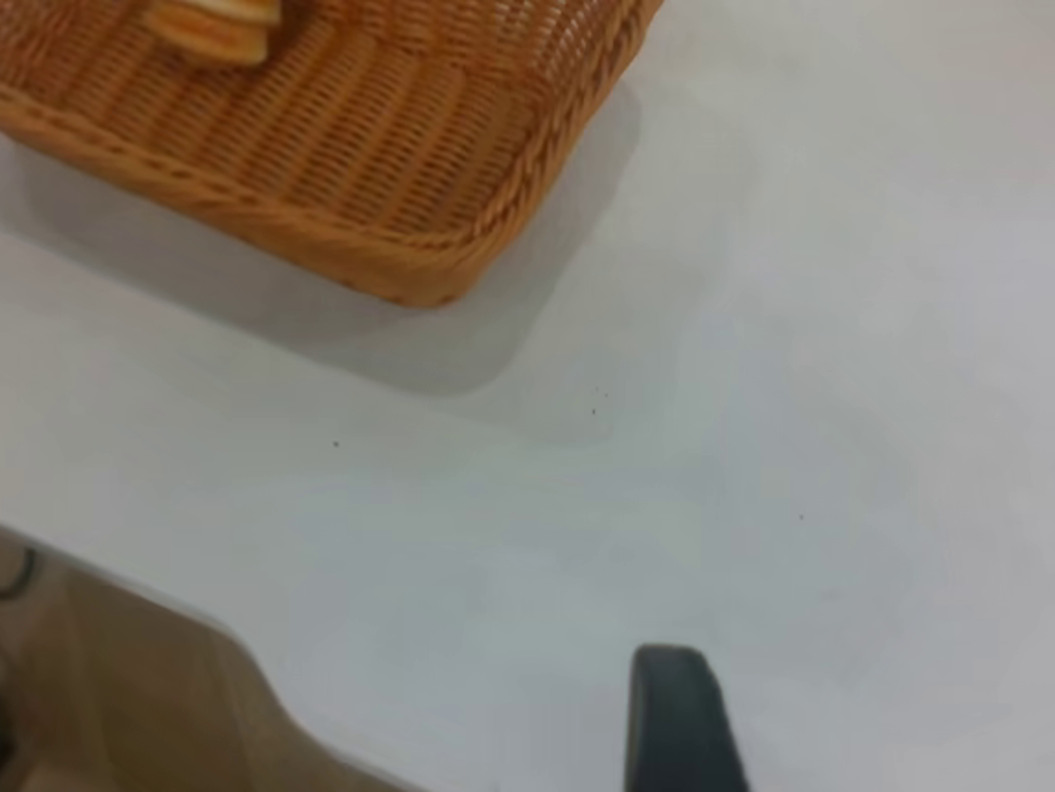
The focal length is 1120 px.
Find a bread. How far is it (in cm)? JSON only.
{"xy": [218, 26], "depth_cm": 48.2}
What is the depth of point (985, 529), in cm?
44.5
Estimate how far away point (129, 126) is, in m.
0.499
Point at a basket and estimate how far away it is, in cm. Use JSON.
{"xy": [374, 144], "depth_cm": 50.2}
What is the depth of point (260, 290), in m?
0.479
